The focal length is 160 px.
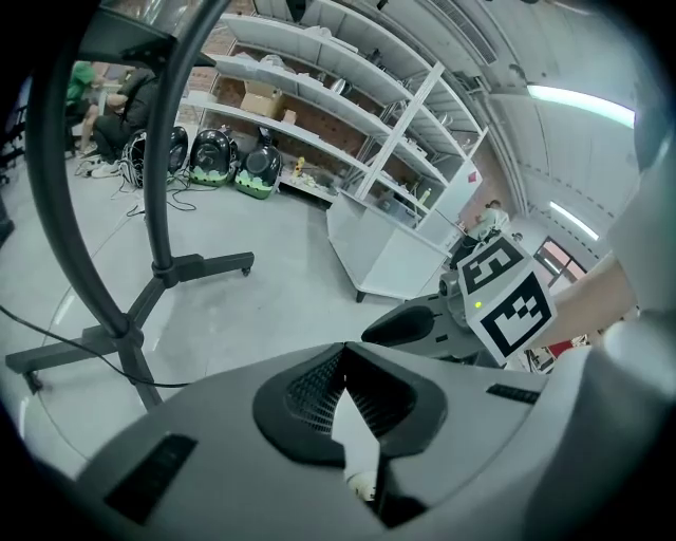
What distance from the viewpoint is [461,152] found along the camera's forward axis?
134.6cm

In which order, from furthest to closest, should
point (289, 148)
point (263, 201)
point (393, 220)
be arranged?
point (289, 148), point (263, 201), point (393, 220)

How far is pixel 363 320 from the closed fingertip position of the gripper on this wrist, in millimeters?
632

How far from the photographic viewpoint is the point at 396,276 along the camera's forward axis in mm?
758

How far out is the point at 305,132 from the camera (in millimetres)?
1079

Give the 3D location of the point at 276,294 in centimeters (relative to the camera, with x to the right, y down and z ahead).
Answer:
(-24.7, 10.4, 57.7)

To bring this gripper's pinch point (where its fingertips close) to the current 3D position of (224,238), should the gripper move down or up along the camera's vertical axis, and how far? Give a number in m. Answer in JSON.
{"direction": "up", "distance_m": 0.189}

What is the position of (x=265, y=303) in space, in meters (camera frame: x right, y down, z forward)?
(-0.266, 0.130, 0.523)

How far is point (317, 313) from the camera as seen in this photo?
610mm

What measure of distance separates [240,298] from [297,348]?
0.255m

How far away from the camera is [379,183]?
2109 mm

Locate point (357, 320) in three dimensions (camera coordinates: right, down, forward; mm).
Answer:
(75, 240, 684)

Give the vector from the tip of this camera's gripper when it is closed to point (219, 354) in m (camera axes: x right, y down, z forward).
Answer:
(-0.329, 0.178, 0.217)

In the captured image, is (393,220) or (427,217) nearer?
(393,220)

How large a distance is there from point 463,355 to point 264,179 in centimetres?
134.4

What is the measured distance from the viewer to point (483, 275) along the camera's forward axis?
0.350 feet

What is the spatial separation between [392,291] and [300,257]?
1.709 feet

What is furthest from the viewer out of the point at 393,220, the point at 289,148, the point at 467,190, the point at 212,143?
the point at 467,190

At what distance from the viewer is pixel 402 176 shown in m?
2.042

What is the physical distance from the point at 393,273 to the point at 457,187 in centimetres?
194.5

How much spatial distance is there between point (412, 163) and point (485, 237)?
169.2cm

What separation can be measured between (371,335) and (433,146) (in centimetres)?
267.2

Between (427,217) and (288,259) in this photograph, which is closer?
(288,259)

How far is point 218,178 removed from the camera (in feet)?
2.854

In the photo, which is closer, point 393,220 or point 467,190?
point 393,220

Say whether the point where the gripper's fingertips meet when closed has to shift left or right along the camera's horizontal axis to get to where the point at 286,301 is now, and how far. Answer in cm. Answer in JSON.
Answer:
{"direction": "left", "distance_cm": 21.3}

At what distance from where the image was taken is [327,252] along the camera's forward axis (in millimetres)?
1016
